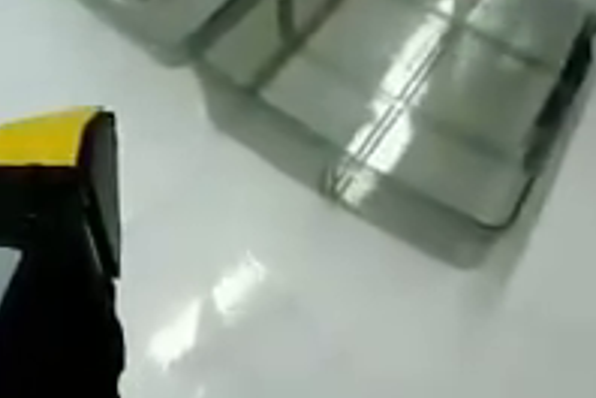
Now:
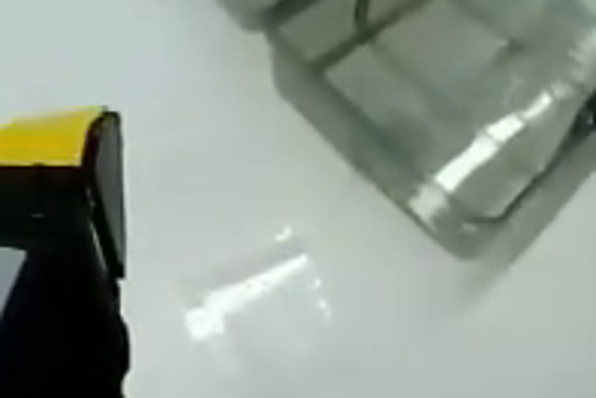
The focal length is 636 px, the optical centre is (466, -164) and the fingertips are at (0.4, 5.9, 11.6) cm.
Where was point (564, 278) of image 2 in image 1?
[572, 267]
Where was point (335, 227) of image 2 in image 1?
[307, 257]
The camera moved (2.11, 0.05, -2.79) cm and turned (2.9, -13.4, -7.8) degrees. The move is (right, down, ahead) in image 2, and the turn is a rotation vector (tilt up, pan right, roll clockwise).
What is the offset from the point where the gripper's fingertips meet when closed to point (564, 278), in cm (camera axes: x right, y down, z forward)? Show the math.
Same point in image 1: (572, 267)
Lens distortion: too large to triangulate
Estimated depth ≈ 19.3 cm
Right of the camera ≈ 3.7 cm
Down from the camera ≈ 16.5 cm
From the fingertips = (right, down, depth) - fingertips = (3.7, 16.5, 19.3) - (0.4, 5.9, 11.6) = (3.3, 10.6, 7.7) cm
Would closing now pinch that exact spot? no
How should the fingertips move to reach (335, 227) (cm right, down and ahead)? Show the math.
Same point in image 1: (307, 257)
Lens distortion: too large to triangulate
Estimated depth ≈ 19.7 cm
Right of the camera ≈ -4.8 cm
Down from the camera ≈ 14.3 cm
From the fingertips = (right, down, depth) - fingertips = (-4.8, 14.3, 19.7) - (0.4, 5.9, 11.6) = (-5.2, 8.4, 8.1) cm
Would closing now pinch that exact spot? no
